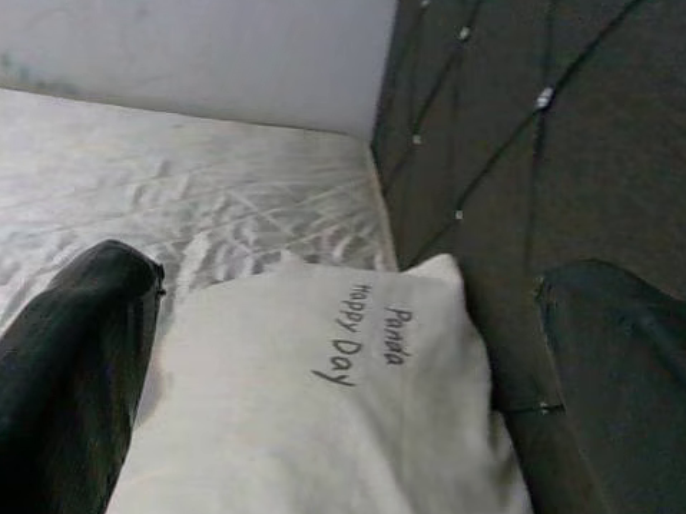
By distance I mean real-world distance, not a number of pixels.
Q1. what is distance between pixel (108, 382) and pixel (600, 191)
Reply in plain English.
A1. Approximately 37.3 cm.

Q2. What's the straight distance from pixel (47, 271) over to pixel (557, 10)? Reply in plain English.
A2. Roughly 65.9 cm.

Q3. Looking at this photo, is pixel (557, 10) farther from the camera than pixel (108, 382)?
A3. yep

